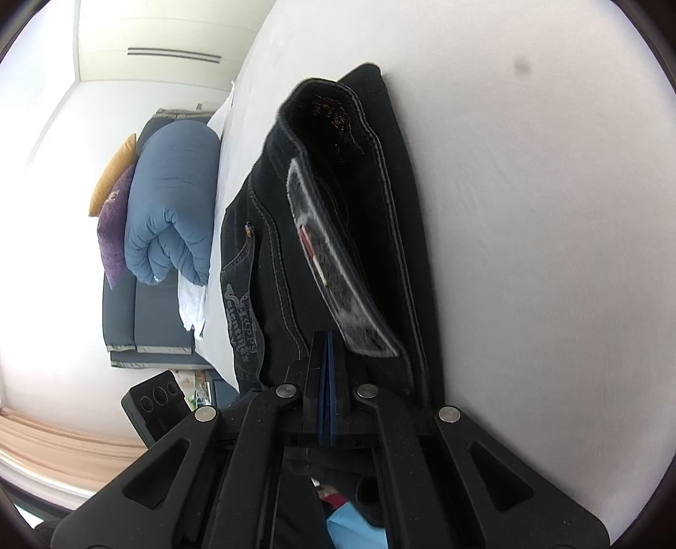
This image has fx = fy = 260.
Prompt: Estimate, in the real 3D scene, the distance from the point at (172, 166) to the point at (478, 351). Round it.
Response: 114 cm

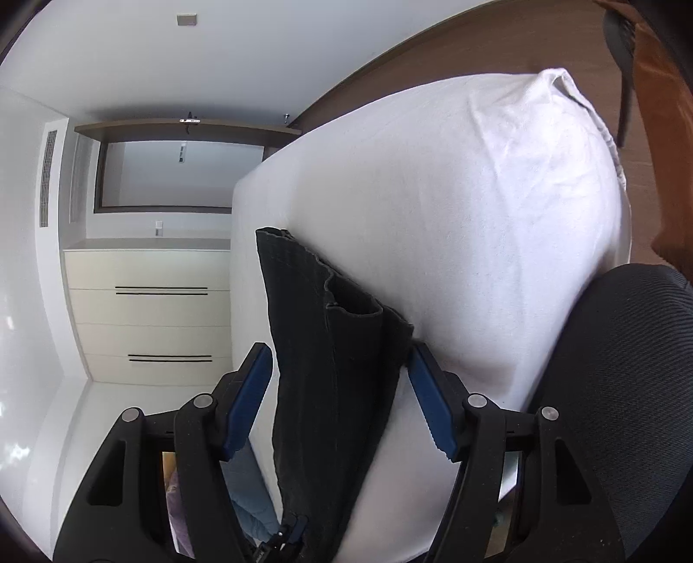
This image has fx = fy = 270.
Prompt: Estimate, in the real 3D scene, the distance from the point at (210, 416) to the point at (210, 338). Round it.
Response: 300 cm

